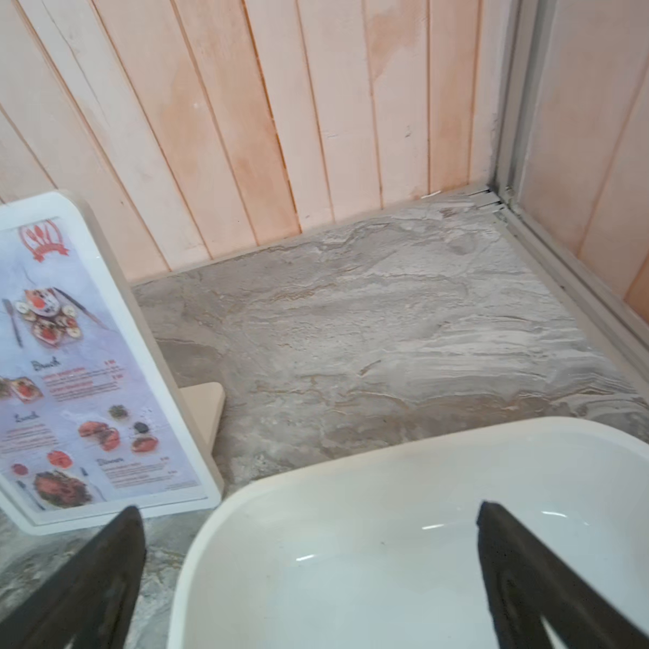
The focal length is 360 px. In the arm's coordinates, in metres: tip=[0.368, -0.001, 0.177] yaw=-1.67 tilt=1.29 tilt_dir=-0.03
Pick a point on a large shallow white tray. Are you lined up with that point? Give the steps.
Large shallow white tray: at (377, 455)
Going straight down, the gripper lands at: (389, 638)
Gap right in the image ≈ 0.009 m (measured in the arm's xy plane; from this camera angle, the point appears left of the landing spot)
Gap up in the image ≈ 0.064 m
Image right, in the arm's axes = (cos(yaw), sin(yaw)) = (cos(-1.67), sin(-1.67)) = (-0.099, -0.995)
Image up, in the arm's axes = (-sin(yaw), cos(yaw)) = (0.995, -0.099)
Move = gap right * image right + gap up * image up = 0.009 * (-0.099, -0.995) + 0.064 * (0.995, -0.099) = (0.063, -0.015) m
Goal = tip + move = (0.368, -0.001) + (0.063, -0.015) = (0.431, -0.016) m
Distance to move = sqrt(0.063^2 + (-0.015)^2) = 0.065 m
Lined up (within 0.02 m)? 0.065 >= 0.02, so no
